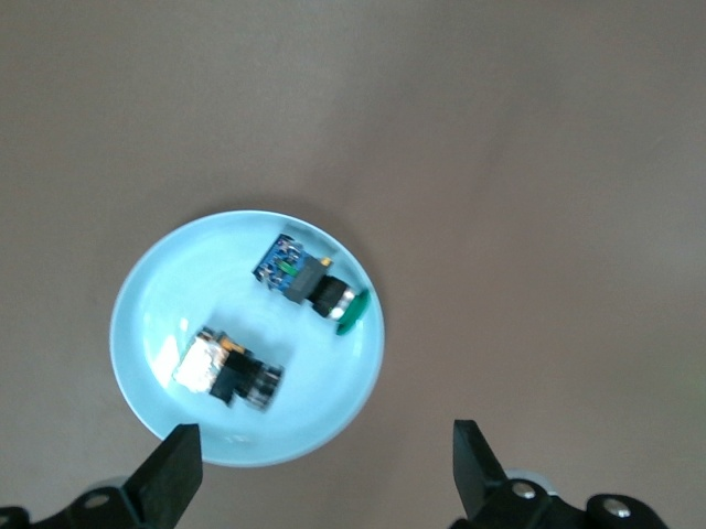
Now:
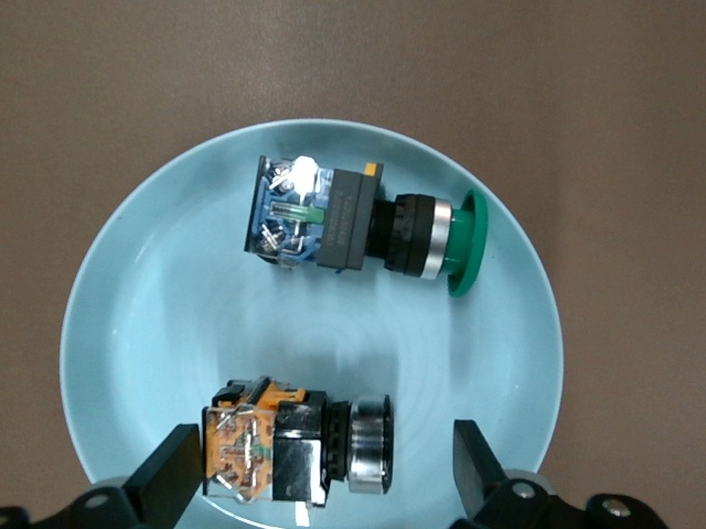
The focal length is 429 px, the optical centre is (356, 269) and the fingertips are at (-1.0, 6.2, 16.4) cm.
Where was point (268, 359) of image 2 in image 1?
[229, 323]
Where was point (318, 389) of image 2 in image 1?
[249, 349]
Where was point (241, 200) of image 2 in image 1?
[255, 237]
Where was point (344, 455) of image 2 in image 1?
[250, 386]
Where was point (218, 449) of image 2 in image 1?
[191, 358]
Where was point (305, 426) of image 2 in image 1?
[239, 365]
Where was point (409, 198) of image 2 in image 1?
[337, 282]
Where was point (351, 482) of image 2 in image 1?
[248, 400]
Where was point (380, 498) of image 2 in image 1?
[259, 415]
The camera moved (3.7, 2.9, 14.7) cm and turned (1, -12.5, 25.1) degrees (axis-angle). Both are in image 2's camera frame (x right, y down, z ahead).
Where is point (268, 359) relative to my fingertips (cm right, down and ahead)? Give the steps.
Same point in image 1: (229, 323)
Lens distortion: small
With the camera's turn undone = (229, 323) rotated by (-1, 12.5, -25.1) degrees = (358, 356)
Disparity in x = 358 − 268 = 90 px
Pixels from centre = 358 − 356 = 2 px
Depth = (focal length × move right − pixels from centre × move ahead) ÷ disparity = (429 × 3.7 − 2 × 14.7) ÷ 90 = (1587.3 − 29.4) ÷ 90 = 1557.9 ÷ 90 = 17.3 cm
Right of the camera = (x − centre x) × depth ÷ focal length = (268 − 356) × 17.3 ÷ 429 = -3.5 cm
Down from the camera = (y − centre y) × depth ÷ focal length = (359 − 269) × 17.3 ÷ 429 = 3.6 cm
From the fingertips = (right, down, depth) − fingertips = (-3.5, 3.6, 17.3) − (-1.0, 6.2, 16.4) = (-2.5, -2.6, 0.9) cm
Would the fingertips close on that exact spot? no
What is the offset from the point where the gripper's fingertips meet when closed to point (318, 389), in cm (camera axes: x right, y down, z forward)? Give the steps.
Same point in image 1: (249, 349)
Lens distortion: small
With the camera's turn undone = (249, 349) rotated by (-1, 12.5, -25.1) degrees = (386, 372)
Disparity in x = 386 − 318 = 68 px
Pixels from centre = 386 − 356 = 30 px
Depth = (focal length × move right − pixels from centre × move ahead) ÷ disparity = (429 × 3.7 − 30 × 14.7) ÷ 68 = (1587.3 − 441) ÷ 68 = 1146.3 ÷ 68 = 16.9 cm
Right of the camera = (x − centre x) × depth ÷ focal length = (318 − 356) × 16.9 ÷ 429 = -1.5 cm
Down from the camera = (y − centre y) × depth ÷ focal length = (389 − 269) × 16.9 ÷ 429 = 4.7 cm
From the fingertips = (right, down, depth) − fingertips = (-1.5, 4.7, 16.9) − (-1.0, 6.2, 16.4) = (-0.5, -1.5, 0.5) cm
Would the fingertips close on that exact spot? maybe
